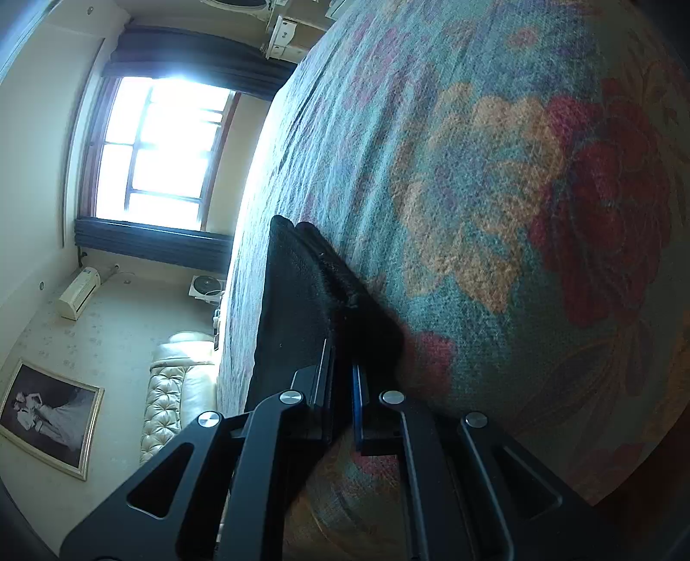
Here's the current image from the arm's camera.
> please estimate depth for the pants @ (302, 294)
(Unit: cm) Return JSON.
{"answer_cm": 18.4}
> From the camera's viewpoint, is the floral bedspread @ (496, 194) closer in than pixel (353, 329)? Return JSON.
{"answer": true}
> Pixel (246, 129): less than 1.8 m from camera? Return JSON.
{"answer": false}
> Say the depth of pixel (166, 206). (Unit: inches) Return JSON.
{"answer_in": 107.1}
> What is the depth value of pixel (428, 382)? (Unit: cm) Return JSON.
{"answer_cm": 9.3}
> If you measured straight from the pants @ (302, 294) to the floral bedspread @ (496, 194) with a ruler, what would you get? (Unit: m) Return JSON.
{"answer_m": 0.141}
